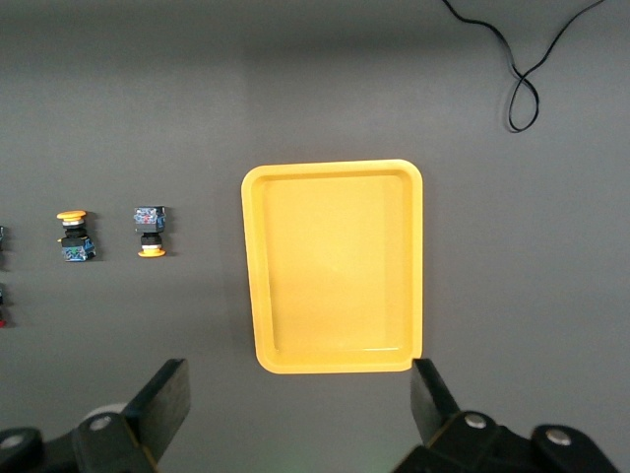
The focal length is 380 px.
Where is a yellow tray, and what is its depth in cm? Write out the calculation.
Pixel: (333, 229)
Opposite edges: (331, 162), (337, 371)
Apparent size = √((337 - 331)² + (371 - 162)²) = 209 px
True size ≈ 33.5 cm
Distance from the camera = focal length × true size / apparent size = 380 × 33.5 / 209 = 60.9 cm
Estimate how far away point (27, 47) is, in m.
0.572
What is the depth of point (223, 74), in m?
0.564
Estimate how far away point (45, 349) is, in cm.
67.1
